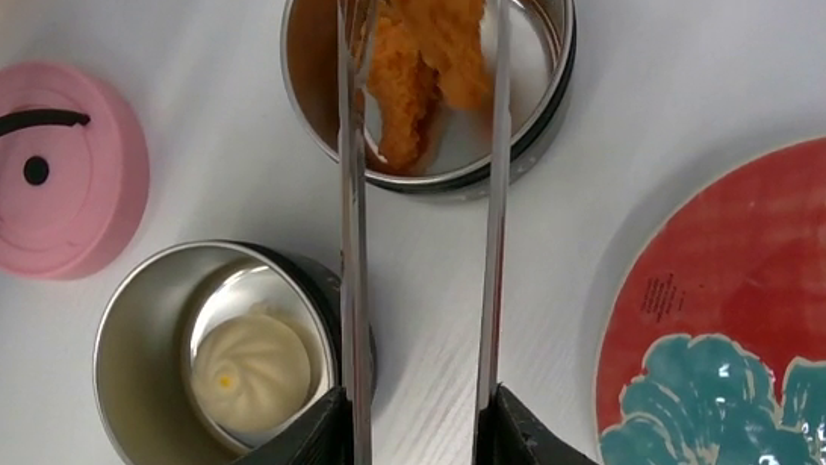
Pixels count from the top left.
<question>In the camera image, the fried orange-brown chunk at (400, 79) is absent from which side of the pink lid: right or left?</question>
<answer>left</answer>
<question>If the pink lid were pushed straight away from the fried orange-brown chunk, which way would it move from the camera's view, right or left?</question>
<answer>left</answer>
<question>If the photo is revealed on screen with a downward wipe, which of the pink lid or the fried orange-brown chunk shows up first?</question>
<answer>the fried orange-brown chunk</answer>
